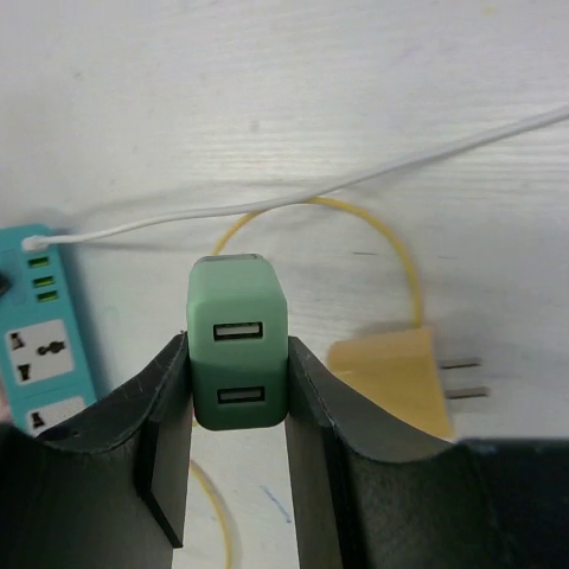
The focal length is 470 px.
### Which half of the picture (left or right) would you mask so that the yellow plug disappears?
Right.

### Scanning the image like a line of English text, which would you come to first, the green two-port USB block at (236,345) or the yellow plug?
The green two-port USB block.

### From the camera's angle, does the green two-port USB block at (236,345) head right if it's pushed away from the socket?
Yes.

### Which side edge of the frame is the socket closest to: left or right?
Left.

### Cutting a taut straight cable from the camera to each object, which object, the socket or the yellow plug, gets the shorter cable?
The yellow plug.

### Flicking between left and right images of a stereo camera here, which would appear to jump more: the socket or the green two-port USB block at (236,345)?
The green two-port USB block.

